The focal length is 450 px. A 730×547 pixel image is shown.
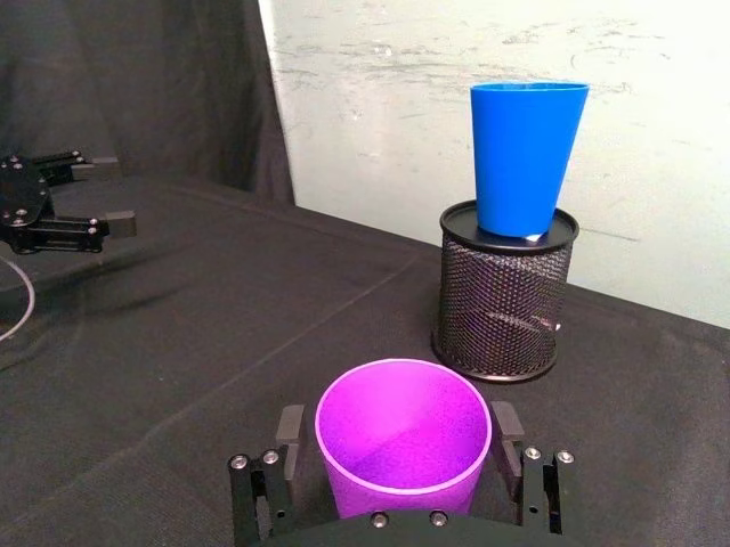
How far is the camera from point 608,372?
30.1 cm

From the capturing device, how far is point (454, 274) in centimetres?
28.1

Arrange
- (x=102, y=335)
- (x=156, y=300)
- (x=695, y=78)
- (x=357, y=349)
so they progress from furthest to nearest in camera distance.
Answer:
(x=695, y=78)
(x=156, y=300)
(x=102, y=335)
(x=357, y=349)

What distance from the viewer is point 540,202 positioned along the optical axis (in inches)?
10.03

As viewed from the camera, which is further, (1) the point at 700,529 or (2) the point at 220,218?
(2) the point at 220,218

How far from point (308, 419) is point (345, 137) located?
0.73 m

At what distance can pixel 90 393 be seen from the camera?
297mm

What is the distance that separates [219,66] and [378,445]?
2.871 feet

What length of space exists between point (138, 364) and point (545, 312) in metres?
0.28

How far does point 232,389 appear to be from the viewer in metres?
0.30

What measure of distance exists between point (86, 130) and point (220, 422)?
70.5cm

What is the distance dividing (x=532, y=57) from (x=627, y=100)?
14.0 cm

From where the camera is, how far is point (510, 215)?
26.2 cm

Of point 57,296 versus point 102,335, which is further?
point 57,296

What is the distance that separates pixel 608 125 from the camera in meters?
0.58

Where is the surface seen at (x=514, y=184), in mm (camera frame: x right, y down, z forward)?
(84, -50, 250)

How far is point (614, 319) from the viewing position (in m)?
0.36

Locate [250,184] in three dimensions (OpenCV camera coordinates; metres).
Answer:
(-0.255, -0.202, 1.003)

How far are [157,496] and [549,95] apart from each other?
0.929 feet

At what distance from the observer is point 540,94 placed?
0.22 m

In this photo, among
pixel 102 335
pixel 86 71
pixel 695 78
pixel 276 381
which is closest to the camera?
pixel 276 381

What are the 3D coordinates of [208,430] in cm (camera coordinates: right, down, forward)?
(-9.3, 9.3, 26.6)

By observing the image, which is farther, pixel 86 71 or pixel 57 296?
pixel 86 71
